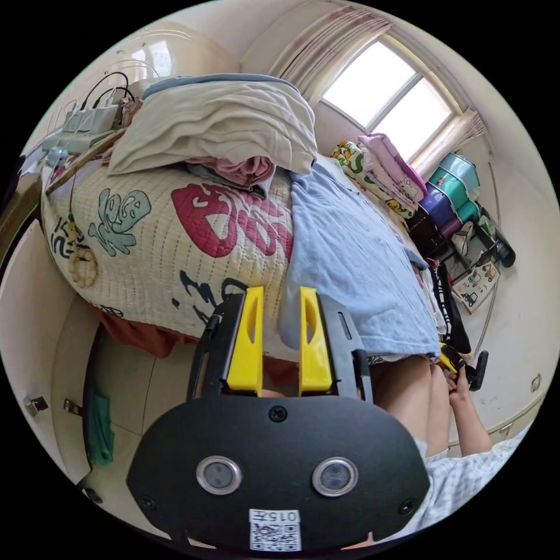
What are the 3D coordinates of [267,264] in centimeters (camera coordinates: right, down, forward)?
(-1.6, -2.5, 19.3)

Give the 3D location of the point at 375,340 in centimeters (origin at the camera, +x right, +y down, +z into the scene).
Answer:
(12.3, 7.1, 18.6)

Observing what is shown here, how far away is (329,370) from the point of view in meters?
0.066

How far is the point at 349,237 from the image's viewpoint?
31.8 centimetres

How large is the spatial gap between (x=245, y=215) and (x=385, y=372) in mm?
485

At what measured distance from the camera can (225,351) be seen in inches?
2.84

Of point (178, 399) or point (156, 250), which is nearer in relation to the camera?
point (156, 250)

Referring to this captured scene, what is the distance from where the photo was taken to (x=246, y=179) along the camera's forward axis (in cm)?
23.4

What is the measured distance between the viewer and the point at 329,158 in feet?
4.068

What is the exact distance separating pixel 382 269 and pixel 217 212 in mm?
349

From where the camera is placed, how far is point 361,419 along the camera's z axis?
42mm

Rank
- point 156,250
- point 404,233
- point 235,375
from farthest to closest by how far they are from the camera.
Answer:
point 404,233, point 156,250, point 235,375

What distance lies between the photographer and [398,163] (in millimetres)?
973

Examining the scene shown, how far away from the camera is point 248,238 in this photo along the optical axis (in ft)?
0.641

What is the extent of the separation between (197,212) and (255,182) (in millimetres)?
125

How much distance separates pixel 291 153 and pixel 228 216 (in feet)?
0.346

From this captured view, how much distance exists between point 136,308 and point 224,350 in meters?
0.236

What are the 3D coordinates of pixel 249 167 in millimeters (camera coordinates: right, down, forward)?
(-48, -178, 208)

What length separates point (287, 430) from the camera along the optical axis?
0.135ft

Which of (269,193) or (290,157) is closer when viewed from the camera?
(290,157)

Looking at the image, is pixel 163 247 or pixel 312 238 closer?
pixel 163 247

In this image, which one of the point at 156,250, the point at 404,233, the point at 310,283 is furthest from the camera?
the point at 404,233

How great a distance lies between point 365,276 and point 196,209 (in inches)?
10.74
